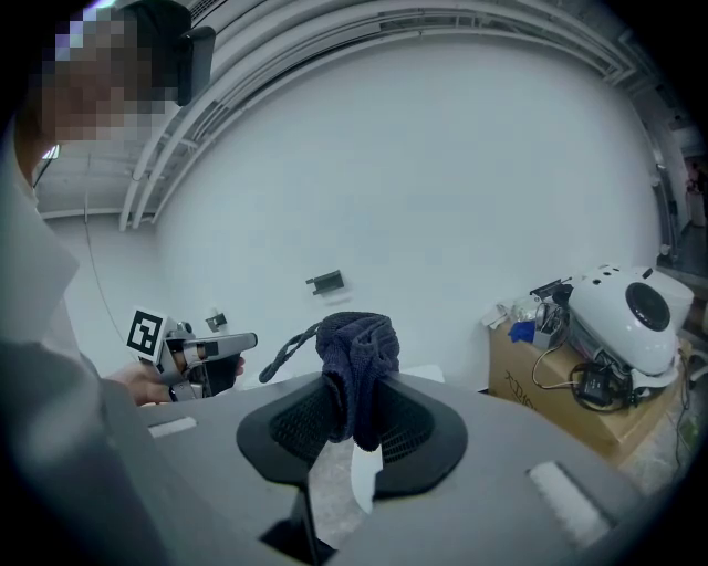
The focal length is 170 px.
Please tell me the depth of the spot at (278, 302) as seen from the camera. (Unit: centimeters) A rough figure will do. about 105 centimeters
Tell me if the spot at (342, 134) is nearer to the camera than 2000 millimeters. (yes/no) yes
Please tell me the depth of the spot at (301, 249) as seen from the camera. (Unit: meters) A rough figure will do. about 0.94 meters
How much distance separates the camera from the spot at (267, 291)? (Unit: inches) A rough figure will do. about 42 inches
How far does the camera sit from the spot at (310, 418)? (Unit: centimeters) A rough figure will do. about 7 centimeters
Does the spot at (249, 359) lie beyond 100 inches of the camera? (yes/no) no
